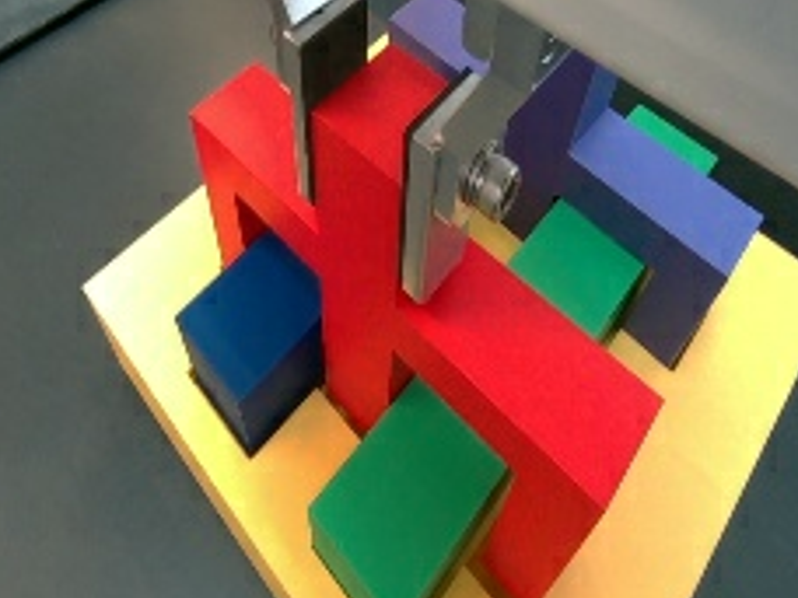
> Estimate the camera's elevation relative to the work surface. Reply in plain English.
It's 9.4 inches up.
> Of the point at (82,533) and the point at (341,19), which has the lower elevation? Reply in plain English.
The point at (82,533) is lower.
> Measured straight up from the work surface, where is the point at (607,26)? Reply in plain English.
It's 7.8 inches up.
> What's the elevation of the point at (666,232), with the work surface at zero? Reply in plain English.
It's 3.7 inches up.
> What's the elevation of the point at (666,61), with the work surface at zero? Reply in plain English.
It's 7.8 inches up.
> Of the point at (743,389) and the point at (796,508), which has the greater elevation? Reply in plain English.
The point at (743,389) is higher.
